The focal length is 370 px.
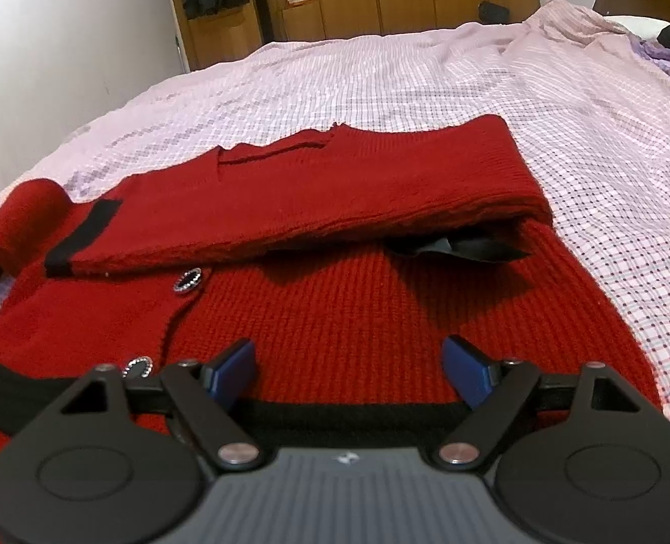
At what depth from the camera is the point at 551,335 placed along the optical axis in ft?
0.458

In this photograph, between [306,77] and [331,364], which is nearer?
[331,364]

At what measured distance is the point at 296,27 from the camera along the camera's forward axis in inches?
98.19

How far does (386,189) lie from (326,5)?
2.737 meters

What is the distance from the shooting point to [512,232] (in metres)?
0.196

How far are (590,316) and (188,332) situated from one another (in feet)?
0.642

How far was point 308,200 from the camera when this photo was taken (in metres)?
0.255

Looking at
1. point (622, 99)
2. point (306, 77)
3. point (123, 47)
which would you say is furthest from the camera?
point (123, 47)

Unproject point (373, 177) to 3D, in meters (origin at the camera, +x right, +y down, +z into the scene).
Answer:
(0.029, -0.071, 0.274)

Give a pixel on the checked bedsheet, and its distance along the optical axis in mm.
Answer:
[622,144], 287 mm

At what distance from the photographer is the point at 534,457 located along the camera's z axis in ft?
0.170

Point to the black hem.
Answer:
(354,410)

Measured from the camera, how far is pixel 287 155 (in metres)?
0.369

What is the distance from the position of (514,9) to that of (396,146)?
276.5 centimetres

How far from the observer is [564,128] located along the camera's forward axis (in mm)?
308

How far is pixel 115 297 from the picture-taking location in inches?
9.19

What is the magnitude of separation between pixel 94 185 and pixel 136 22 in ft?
9.735

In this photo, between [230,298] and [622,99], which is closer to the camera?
[230,298]

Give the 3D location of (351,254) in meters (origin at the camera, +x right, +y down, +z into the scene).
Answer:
(0.010, -0.010, 0.219)
